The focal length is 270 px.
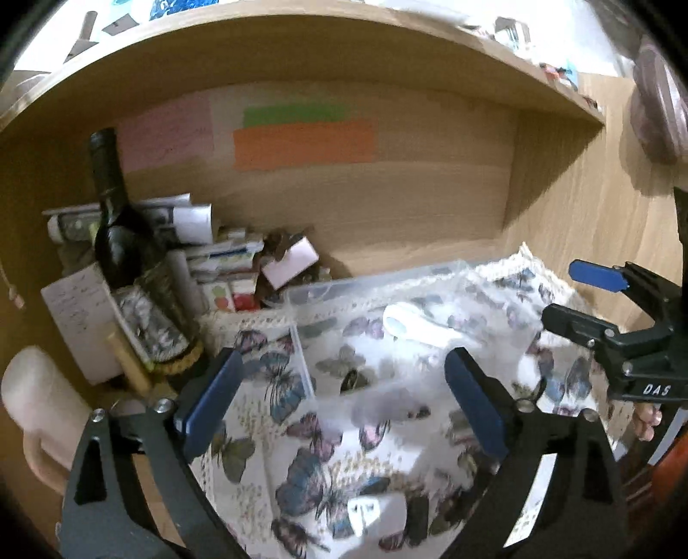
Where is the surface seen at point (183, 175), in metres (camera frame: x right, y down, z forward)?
(-0.225, -0.144, 0.299)

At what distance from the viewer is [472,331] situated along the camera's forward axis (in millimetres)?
338

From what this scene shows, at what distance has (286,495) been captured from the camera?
0.161 metres

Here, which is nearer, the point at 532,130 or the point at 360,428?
the point at 360,428

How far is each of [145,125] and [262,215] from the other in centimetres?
23.4

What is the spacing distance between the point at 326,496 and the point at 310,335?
0.206 meters

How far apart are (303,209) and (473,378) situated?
1.139 ft

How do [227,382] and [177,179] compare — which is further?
[177,179]

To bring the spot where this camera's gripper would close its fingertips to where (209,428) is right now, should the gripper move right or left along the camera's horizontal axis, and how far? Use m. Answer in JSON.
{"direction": "left", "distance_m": 0.046}

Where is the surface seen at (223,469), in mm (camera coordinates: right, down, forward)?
(-111, 176, 175)

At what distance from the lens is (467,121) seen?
1.219ft

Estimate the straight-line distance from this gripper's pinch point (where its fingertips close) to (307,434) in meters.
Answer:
0.148

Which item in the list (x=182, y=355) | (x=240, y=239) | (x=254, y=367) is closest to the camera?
(x=182, y=355)

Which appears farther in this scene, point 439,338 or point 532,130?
point 532,130

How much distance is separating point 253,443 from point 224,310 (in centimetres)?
16.0

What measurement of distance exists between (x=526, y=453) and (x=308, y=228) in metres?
0.389

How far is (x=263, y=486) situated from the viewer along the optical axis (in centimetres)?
16.5

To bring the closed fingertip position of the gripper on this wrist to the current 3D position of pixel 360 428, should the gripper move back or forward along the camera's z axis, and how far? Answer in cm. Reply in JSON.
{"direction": "forward", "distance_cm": 9.3}

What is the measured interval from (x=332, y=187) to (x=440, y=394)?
31.6cm

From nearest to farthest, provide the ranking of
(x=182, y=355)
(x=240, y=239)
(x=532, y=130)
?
(x=182, y=355)
(x=240, y=239)
(x=532, y=130)

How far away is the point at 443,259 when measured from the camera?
20.14 inches

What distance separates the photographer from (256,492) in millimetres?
159

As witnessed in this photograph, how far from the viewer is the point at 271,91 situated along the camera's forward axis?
0.280 metres

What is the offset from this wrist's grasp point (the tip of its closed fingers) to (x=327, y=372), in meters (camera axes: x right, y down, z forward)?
(-0.018, 0.073, 0.155)

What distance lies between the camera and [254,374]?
0.270m

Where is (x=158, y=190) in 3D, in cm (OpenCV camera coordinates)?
(-26.7, -12.5, 29.5)

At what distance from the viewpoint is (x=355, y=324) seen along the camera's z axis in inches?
14.09
